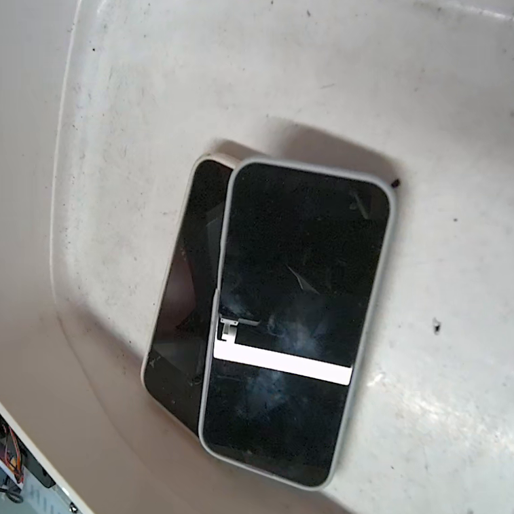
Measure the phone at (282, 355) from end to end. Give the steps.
True size ≈ 14.9 cm
Endpoints: (261, 472), (317, 165)
Apparent size = √((317 - 261)² + (472 - 165)²) = 312 px
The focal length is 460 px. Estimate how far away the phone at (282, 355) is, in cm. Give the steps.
Distance from the camera = focal length × true size / apparent size = 460 × 14.9 / 312 = 22.0 cm
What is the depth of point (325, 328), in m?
0.212
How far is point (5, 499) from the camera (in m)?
0.481
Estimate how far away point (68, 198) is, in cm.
32.1
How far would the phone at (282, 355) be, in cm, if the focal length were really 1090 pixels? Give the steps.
Distance from the camera = focal length × true size / apparent size = 1090 × 14.9 / 312 = 52.1 cm
